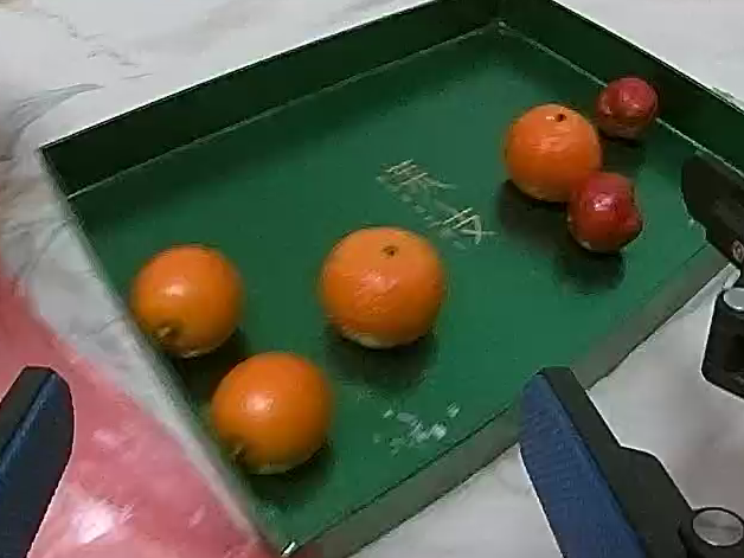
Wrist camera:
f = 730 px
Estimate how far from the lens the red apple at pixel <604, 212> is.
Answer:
~27.7 centimeters
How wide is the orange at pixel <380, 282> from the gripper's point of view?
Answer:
~4.4 centimeters
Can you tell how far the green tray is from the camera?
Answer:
~37.2 centimeters
